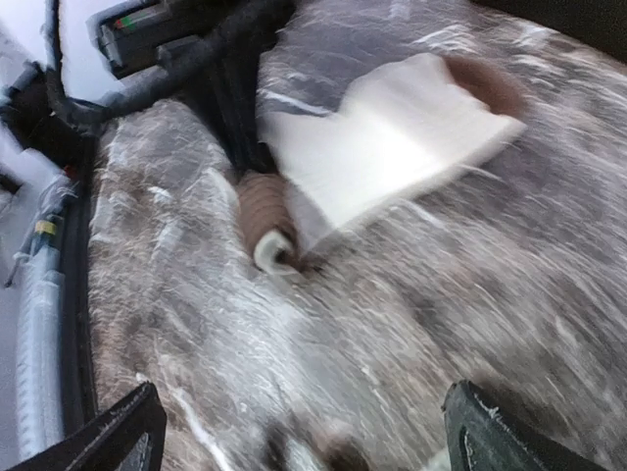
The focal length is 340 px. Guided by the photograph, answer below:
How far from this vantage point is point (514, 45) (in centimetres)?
16.7

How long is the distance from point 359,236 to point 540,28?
205mm

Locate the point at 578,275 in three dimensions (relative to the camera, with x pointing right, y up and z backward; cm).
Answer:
(10.2, -1.5, -9.6)

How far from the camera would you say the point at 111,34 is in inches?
4.29

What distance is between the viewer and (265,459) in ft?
0.369

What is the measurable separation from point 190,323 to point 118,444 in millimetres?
101

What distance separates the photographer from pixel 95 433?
0.198 feet

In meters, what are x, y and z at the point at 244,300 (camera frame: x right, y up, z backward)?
(-0.029, -0.031, -0.158)

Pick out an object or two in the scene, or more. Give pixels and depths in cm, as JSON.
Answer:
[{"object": "sock", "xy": [392, 137], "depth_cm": 17.0}]

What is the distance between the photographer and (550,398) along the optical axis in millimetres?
81

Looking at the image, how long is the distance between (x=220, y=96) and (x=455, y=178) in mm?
111

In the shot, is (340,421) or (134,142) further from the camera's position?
(134,142)

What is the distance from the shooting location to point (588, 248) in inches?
3.85

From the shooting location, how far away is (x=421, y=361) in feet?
0.358

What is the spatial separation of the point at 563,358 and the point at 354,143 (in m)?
0.146

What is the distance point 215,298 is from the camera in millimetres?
167

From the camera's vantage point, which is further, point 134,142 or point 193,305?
point 134,142
